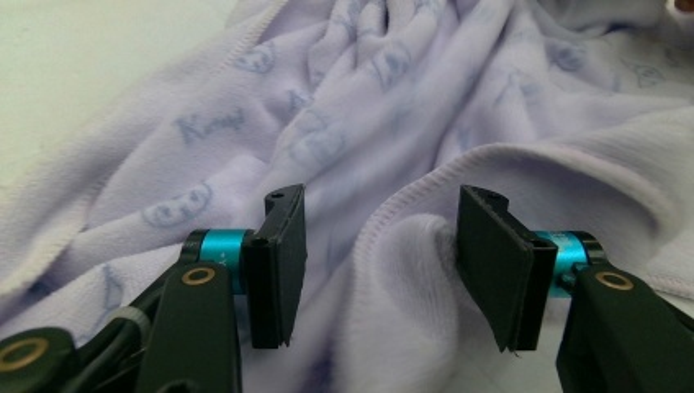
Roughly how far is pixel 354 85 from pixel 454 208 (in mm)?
68

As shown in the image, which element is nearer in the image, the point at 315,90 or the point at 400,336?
the point at 400,336

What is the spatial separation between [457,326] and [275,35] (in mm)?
148

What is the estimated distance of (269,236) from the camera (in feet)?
0.246

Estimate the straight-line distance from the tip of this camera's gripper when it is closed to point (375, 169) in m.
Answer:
0.026

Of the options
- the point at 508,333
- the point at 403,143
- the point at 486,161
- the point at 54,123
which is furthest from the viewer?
the point at 54,123

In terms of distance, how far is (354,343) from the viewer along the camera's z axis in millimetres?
90

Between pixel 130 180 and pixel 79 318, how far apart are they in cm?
4.0

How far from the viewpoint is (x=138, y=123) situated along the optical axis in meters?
0.117

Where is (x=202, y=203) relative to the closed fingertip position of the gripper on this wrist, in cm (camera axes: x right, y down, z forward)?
(-5.6, -0.4, 0.0)

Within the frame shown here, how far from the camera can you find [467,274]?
0.094 m

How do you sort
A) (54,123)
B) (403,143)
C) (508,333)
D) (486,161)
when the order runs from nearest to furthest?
(508,333), (486,161), (403,143), (54,123)

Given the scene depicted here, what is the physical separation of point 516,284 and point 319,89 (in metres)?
0.114

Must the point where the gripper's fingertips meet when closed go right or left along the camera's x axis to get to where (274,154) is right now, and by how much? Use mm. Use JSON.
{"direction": "left", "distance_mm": 37}

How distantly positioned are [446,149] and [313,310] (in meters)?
0.088

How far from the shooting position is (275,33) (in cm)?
17.0

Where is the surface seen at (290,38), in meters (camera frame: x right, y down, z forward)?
(-0.026, -0.074, 0.167)

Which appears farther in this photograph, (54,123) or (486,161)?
(54,123)

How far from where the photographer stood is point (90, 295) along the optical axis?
9.4cm

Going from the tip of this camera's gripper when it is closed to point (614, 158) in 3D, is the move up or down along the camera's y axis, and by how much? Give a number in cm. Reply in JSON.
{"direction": "up", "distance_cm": 1.7}

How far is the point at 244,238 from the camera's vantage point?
0.258 ft

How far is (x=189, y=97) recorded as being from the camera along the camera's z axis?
12.8 centimetres

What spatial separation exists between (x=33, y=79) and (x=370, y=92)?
17.7cm

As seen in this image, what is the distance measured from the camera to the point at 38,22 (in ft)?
0.714

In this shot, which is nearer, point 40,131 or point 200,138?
point 200,138

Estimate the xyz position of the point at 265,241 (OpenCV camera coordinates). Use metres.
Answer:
(-0.017, 0.010, 0.074)

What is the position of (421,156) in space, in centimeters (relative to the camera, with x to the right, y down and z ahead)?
(3.1, -1.6, 14.5)
